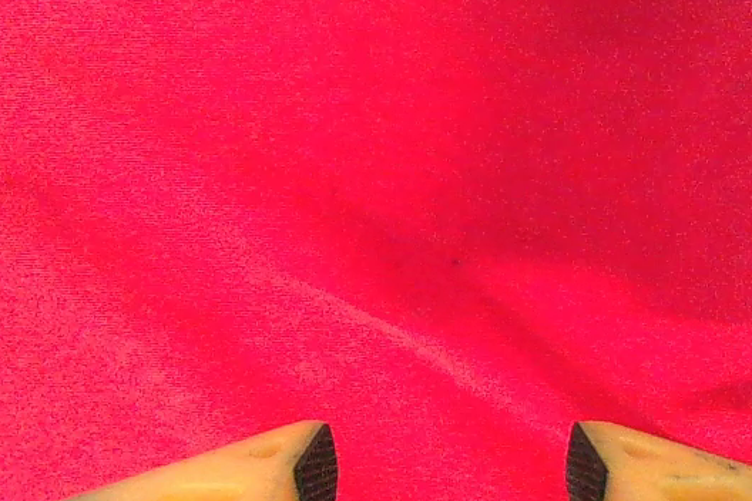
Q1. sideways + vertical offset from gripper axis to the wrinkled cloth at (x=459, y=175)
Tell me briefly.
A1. Approximately 0.2 cm right and 3.2 cm up.

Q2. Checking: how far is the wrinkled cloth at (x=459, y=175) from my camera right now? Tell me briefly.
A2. It's roughly 11.9 cm from the lens.

